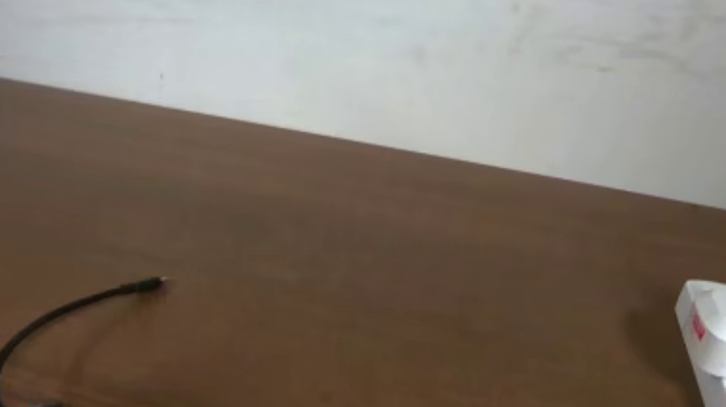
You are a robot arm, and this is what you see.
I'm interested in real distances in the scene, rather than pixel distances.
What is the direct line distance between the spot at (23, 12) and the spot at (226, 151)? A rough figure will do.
roughly 282 mm
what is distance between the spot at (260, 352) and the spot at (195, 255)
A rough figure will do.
roughly 110 mm
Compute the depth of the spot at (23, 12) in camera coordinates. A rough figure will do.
roughly 658 mm
